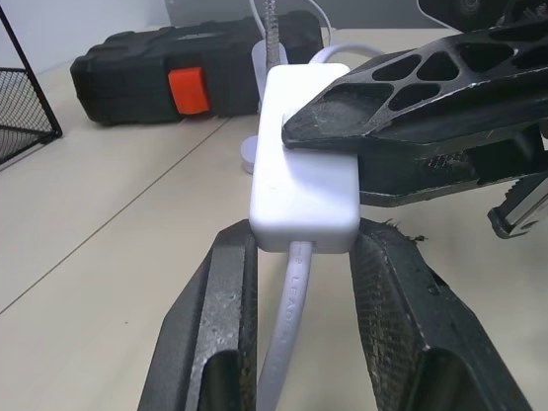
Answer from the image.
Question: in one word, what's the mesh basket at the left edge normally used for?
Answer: storage

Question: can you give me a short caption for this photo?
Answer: black grippers around a white corded box

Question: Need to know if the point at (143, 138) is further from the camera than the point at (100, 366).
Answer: Yes.

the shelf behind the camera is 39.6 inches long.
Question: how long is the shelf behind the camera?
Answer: 39.6 inches

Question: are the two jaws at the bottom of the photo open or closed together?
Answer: open, with a gap between

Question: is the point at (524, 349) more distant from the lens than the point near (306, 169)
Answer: Yes.

